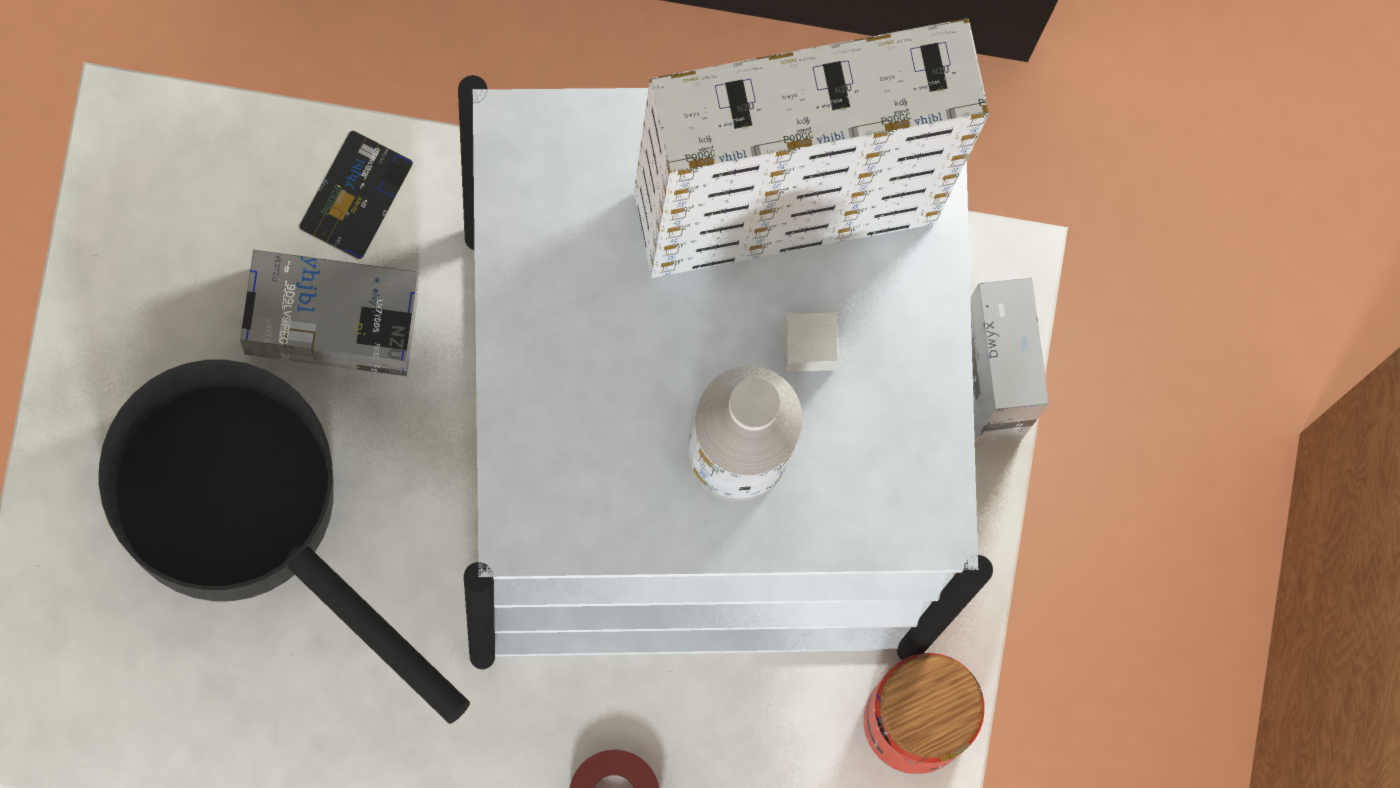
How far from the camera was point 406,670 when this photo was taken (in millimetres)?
3296

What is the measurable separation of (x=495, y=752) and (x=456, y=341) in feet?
1.02

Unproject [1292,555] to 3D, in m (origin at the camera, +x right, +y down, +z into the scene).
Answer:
(0.541, 0.147, 4.179)

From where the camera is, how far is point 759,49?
14.092ft

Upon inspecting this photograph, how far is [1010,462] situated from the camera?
3455 mm

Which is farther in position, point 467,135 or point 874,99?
point 467,135

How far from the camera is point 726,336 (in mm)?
2948

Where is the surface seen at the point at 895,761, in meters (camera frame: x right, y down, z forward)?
(0.143, 0.270, 3.361)

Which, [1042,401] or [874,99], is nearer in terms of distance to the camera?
[874,99]

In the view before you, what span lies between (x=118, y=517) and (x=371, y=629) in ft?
0.77

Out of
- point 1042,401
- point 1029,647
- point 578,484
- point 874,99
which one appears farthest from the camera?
point 1029,647

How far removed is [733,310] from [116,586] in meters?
0.68

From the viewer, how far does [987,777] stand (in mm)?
4197

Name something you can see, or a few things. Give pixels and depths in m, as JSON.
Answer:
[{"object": "pot", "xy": [239, 500], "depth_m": 3.422}, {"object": "jar", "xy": [923, 713], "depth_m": 3.289}]

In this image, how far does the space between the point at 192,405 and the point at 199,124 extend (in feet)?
0.71

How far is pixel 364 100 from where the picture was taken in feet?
14.02

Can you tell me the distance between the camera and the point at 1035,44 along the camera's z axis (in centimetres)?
423.3

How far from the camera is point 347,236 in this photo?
3.46 m
